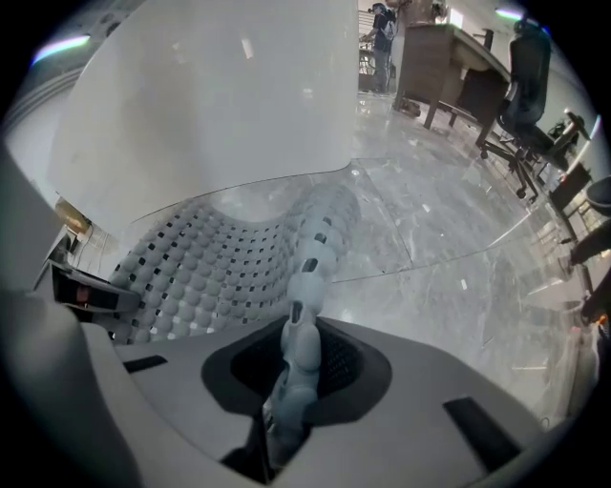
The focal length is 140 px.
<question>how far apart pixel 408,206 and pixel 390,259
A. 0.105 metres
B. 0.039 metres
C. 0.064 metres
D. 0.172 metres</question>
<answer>D</answer>
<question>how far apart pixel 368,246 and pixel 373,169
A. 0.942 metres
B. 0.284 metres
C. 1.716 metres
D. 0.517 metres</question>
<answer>B</answer>
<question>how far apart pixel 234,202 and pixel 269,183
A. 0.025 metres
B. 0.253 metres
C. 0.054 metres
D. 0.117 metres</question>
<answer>D</answer>
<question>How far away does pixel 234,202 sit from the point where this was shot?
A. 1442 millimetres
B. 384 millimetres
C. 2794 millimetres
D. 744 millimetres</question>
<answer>B</answer>
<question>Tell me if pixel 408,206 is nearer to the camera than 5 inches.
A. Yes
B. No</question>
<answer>B</answer>
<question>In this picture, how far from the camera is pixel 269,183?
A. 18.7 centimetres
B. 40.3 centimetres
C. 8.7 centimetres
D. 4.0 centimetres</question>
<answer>B</answer>
